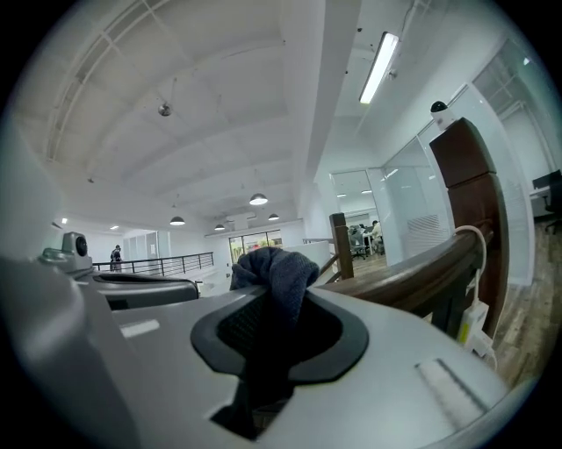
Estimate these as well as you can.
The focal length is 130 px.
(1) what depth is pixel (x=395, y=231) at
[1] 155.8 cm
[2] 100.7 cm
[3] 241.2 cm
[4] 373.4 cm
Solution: 3
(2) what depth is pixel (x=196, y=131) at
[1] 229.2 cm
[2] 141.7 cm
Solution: 1
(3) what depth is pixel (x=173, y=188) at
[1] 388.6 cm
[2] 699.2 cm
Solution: 1
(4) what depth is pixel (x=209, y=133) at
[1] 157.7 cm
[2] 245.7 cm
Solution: 2
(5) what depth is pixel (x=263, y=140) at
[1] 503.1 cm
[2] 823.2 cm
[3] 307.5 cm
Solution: 3
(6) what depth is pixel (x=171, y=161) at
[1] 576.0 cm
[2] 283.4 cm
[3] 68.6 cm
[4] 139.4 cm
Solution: 2
